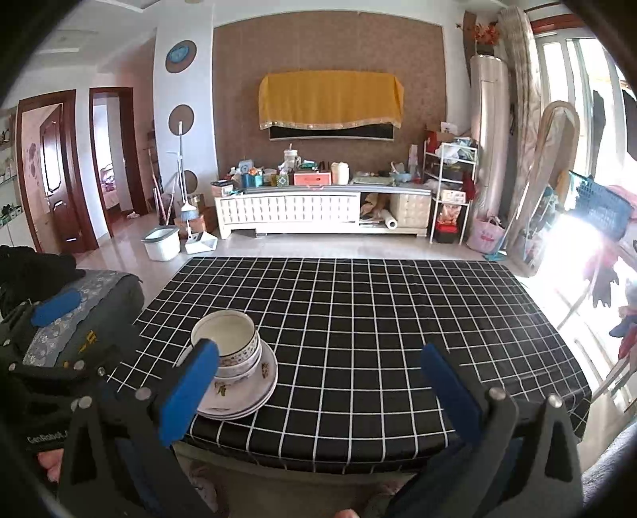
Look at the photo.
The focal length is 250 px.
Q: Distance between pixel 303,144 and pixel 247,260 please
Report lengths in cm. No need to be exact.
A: Approximately 151 cm.
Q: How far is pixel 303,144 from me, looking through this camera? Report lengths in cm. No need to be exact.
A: 187 cm, roughly.
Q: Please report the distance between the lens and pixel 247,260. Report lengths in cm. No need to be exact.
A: 77 cm, roughly.
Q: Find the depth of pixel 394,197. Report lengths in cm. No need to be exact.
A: Maybe 189 cm.
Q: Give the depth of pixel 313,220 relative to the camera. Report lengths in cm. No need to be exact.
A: Roughly 187 cm from the viewpoint.
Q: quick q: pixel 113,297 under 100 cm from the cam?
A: yes
